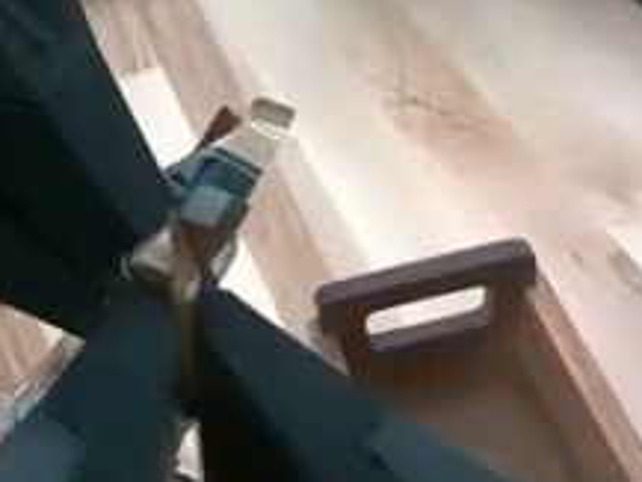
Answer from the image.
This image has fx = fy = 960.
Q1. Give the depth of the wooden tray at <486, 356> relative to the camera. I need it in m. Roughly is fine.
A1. 0.35m

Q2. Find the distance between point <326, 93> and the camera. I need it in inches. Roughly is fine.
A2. 19in

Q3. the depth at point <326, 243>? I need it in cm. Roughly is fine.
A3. 42cm

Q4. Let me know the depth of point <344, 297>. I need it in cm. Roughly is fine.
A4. 32cm

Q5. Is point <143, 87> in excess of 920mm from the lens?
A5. No

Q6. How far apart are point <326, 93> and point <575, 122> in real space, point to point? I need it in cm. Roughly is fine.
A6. 11cm

